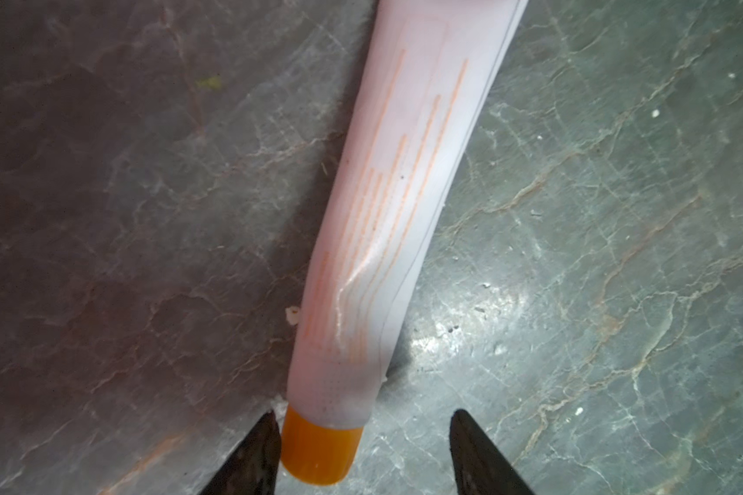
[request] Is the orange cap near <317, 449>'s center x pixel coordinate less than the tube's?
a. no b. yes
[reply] b. yes
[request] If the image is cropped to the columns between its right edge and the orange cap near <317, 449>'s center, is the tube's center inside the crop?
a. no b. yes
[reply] b. yes
